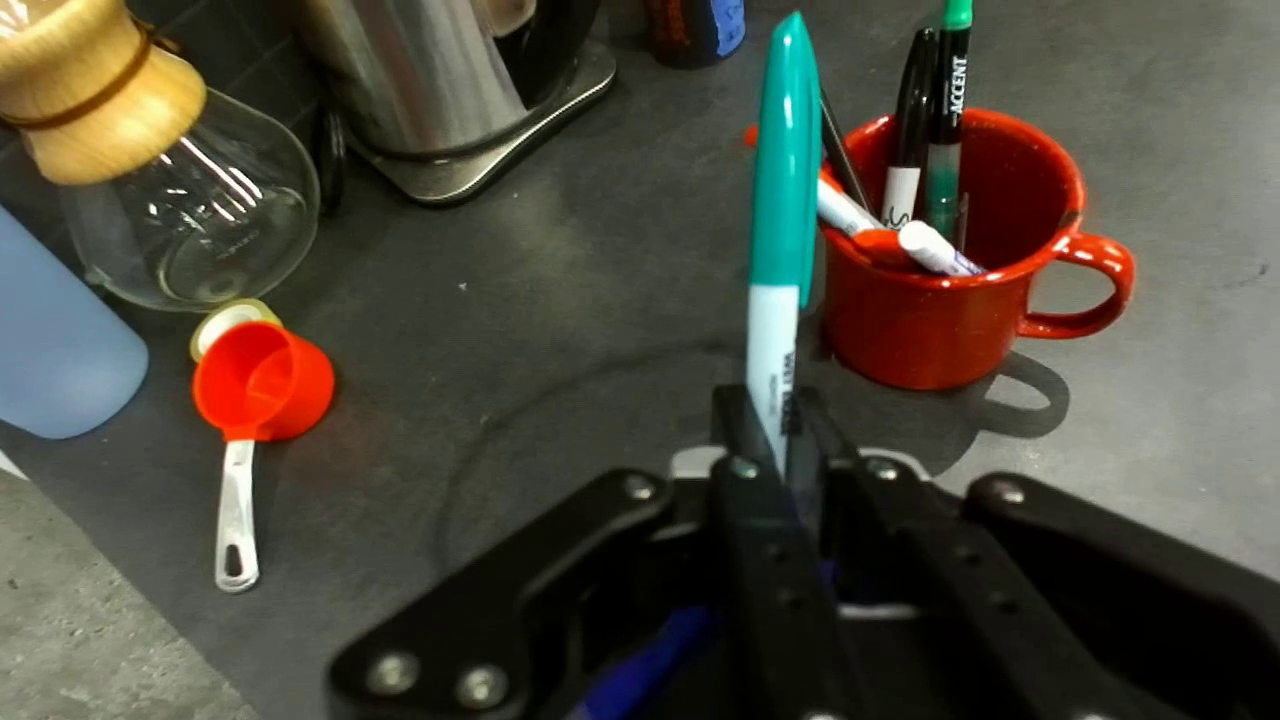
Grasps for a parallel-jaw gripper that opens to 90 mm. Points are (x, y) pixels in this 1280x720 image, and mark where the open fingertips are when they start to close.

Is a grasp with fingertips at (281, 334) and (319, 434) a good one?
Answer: Yes

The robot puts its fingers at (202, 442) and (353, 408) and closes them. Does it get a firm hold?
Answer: Yes

